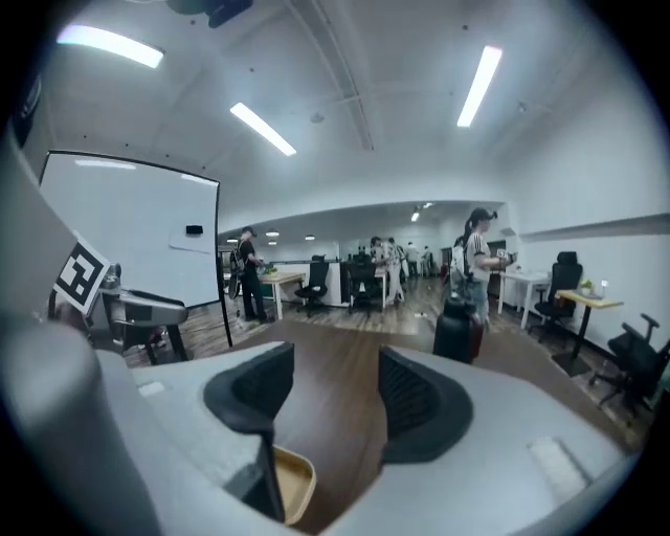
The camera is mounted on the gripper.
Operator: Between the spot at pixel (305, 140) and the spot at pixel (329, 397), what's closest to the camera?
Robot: the spot at pixel (329, 397)
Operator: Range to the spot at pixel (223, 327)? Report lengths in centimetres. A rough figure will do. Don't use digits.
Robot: two hundred thirty centimetres
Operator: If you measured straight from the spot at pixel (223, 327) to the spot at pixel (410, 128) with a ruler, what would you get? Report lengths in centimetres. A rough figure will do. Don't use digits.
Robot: four hundred ninety-three centimetres
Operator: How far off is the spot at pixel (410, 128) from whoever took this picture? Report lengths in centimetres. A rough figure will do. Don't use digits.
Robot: two hundred nineteen centimetres
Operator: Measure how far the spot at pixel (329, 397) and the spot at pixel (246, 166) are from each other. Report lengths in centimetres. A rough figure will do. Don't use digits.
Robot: four hundred ninety-six centimetres
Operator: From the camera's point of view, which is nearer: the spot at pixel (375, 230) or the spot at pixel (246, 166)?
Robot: the spot at pixel (246, 166)
